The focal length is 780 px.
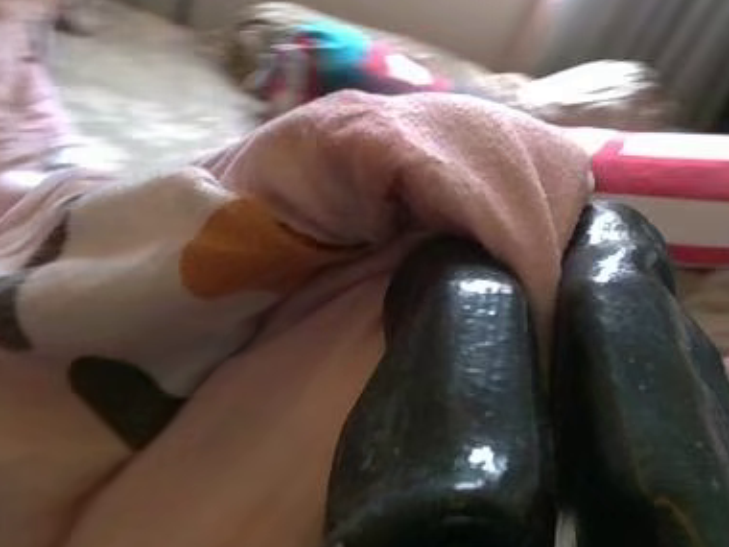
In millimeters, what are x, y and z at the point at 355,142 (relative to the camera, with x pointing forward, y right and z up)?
(88, -1, 15)

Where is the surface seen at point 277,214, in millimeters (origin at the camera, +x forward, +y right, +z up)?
(97, -11, 8)

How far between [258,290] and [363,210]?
0.019 metres

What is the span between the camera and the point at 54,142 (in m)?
0.964

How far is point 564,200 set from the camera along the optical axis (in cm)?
8.6

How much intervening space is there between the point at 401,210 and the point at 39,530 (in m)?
0.070

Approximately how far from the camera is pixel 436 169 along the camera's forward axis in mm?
81

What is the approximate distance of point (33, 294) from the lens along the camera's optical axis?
110 mm

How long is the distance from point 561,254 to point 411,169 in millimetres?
19

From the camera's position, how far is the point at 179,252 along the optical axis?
0.331 feet

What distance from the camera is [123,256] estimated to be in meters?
0.108

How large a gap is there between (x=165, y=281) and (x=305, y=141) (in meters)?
0.026

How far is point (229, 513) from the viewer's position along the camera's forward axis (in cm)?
9.7

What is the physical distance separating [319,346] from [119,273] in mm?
29

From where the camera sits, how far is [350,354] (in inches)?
3.73

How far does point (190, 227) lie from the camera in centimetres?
10.1

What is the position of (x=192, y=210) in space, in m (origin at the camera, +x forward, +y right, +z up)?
(0.102, -0.022, 0.009)
